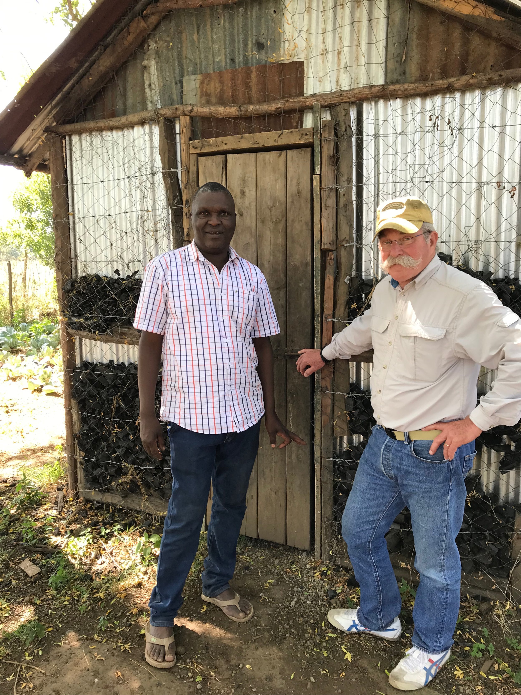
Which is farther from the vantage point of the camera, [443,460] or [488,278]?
[488,278]

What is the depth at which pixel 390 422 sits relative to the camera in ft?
7.99

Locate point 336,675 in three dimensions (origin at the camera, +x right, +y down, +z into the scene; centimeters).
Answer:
(43, 186, 266)

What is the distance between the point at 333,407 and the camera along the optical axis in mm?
3449

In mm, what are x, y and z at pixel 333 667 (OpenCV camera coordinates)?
(420, 1854, 2713)

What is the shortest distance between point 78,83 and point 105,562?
3883 mm

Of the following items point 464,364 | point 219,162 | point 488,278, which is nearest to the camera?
point 464,364

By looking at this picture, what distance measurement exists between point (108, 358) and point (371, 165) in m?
2.74

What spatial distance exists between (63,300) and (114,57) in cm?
205

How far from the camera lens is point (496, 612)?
9.88 feet

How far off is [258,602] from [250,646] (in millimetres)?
379

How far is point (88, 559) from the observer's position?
3688mm

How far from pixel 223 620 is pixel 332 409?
62.1 inches

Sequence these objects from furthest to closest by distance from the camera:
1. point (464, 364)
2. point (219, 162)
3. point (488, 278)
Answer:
point (219, 162) → point (488, 278) → point (464, 364)

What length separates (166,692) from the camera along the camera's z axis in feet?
8.33

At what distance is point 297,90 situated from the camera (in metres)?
3.39

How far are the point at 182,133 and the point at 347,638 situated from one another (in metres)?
3.67

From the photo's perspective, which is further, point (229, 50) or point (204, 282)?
point (229, 50)

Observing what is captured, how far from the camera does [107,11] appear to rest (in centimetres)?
351

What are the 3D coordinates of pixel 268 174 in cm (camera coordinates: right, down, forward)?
(6, -128, 346)

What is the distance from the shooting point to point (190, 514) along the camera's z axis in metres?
2.60

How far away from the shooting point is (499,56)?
2.95 metres

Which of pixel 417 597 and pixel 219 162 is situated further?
pixel 219 162
